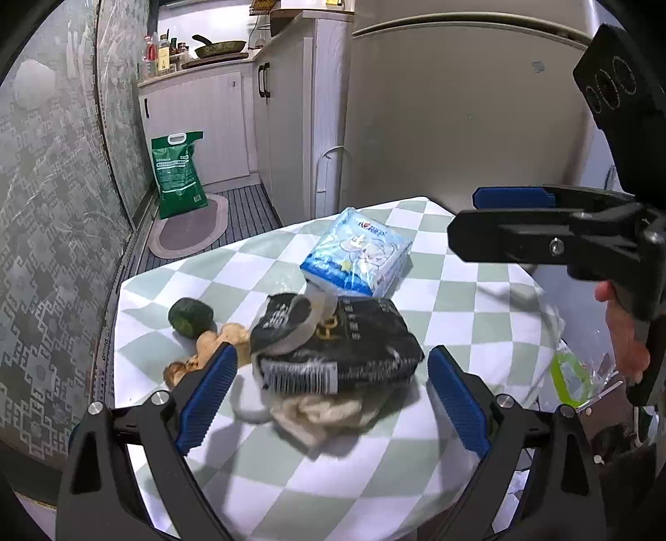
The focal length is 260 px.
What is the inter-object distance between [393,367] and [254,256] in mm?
132

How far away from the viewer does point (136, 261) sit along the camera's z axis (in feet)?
2.49

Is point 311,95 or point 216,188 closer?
point 311,95

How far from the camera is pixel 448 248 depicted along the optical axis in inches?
7.91

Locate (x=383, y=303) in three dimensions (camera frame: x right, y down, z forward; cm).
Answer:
(2.9, 1.5, 13.7)

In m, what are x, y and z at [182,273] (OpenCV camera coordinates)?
(-0.111, -0.002, 0.168)

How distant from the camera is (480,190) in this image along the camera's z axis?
0.14 meters

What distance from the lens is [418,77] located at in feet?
0.72

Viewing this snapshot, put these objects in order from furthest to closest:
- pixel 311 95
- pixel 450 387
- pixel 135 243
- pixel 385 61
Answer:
pixel 135 243 → pixel 311 95 → pixel 385 61 → pixel 450 387

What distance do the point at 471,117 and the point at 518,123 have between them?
5.3cm

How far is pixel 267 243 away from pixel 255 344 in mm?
112

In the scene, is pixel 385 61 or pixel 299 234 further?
pixel 385 61

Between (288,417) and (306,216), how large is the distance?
1.764ft

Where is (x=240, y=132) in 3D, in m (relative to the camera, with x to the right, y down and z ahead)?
(-0.461, -0.730, 1.105)

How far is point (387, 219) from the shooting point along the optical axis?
226 mm

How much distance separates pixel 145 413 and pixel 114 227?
907 millimetres

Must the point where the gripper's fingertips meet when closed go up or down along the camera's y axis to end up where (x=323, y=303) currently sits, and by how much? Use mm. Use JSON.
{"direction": "up", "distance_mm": 21}

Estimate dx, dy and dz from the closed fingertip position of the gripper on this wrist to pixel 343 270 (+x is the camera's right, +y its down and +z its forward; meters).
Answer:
(0.008, -0.038, 0.029)

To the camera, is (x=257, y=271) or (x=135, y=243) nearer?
(x=257, y=271)

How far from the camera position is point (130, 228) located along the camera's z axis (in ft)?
2.50

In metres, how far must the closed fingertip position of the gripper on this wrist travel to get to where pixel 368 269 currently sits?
0.06

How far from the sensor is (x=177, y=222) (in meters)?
1.05

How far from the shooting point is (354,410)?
91 mm

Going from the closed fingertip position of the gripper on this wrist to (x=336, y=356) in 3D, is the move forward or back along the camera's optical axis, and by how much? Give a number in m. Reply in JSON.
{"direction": "back", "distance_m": 0.034}

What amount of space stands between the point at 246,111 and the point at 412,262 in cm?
126.6

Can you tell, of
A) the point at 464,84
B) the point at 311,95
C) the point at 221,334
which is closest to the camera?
the point at 221,334

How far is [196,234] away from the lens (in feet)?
3.22
